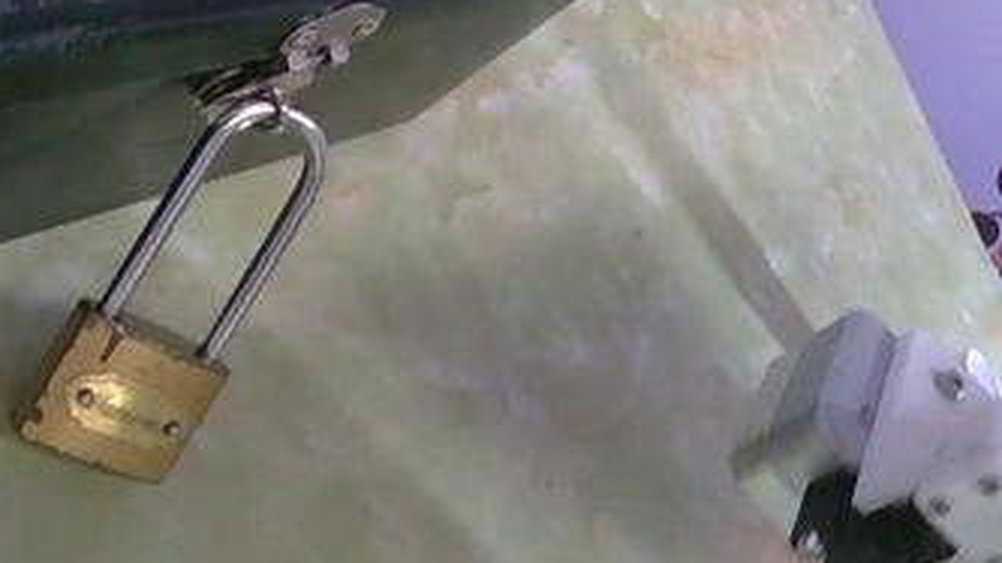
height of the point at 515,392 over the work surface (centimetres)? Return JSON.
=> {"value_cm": 0.0}
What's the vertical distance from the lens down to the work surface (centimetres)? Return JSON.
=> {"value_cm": 19.6}
